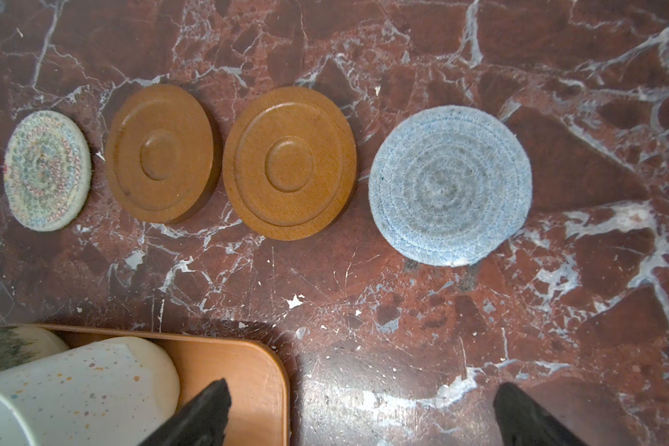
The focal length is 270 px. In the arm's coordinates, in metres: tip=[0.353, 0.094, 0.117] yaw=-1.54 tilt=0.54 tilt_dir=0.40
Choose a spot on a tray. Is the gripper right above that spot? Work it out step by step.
Tray: pixel (255, 372)
Spot straight below the gripper: (386, 317)
Error right in the image ≈ -0.104 m
Error up in the image ≈ -0.044 m
Image right, in the arm's axes = (cos(yaw), sin(yaw)) = (cos(-1.54), sin(-1.54)) = (0.031, -1.000)
Image up, in the arm's axes = (-sin(yaw), cos(yaw)) = (1.000, 0.031)
Move = error right · image right + error up · image up = -0.104 · (0.031, -1.000) + (-0.044) · (1.000, 0.031) = (-0.047, 0.103) m
Target = tip + move = (0.353, 0.094) + (-0.047, 0.103) = (0.306, 0.197) m
Distance to move = √((-0.047)² + 0.103²) = 0.113 m
Lined up (within 0.02 m)? 0.113 ≥ 0.02, so no
